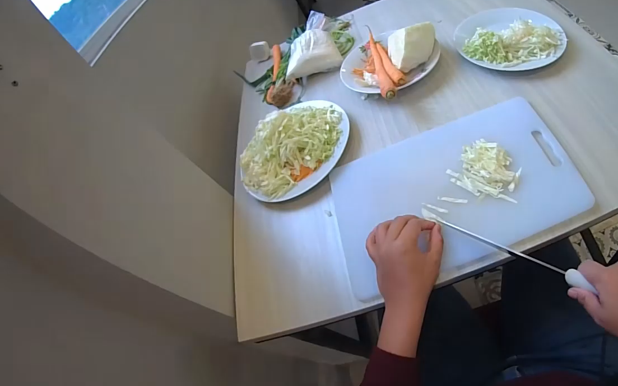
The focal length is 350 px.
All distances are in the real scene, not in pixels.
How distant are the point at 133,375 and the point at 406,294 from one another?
1.427 feet

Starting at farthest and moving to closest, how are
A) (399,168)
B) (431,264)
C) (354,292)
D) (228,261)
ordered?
1. (228,261)
2. (399,168)
3. (354,292)
4. (431,264)

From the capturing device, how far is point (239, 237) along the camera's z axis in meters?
0.614

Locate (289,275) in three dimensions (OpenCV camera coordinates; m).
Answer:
(-0.032, 0.125, 0.518)

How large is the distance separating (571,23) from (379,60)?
16.93 inches

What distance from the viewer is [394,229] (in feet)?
1.341

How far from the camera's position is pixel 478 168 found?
0.429 meters

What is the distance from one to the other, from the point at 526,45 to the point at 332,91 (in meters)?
0.403

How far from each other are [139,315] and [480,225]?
527mm

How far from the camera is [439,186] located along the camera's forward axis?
45.9 cm

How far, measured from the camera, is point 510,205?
0.395m

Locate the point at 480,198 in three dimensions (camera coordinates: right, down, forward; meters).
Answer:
(0.228, 0.006, 0.420)

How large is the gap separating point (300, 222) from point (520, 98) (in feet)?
1.376

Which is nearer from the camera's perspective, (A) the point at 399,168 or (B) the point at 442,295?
(A) the point at 399,168

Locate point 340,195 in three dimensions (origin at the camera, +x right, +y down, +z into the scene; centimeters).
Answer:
(4.9, 0.3, 54.4)

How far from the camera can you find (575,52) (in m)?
0.458

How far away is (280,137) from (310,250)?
0.653 feet

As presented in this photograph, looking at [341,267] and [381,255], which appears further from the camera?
[341,267]

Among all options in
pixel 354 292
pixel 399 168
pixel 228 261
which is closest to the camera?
pixel 354 292

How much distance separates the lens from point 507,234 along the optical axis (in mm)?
378

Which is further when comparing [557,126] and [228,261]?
[228,261]

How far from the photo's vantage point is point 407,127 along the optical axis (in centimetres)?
55.6

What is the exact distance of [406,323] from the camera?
1.226 ft
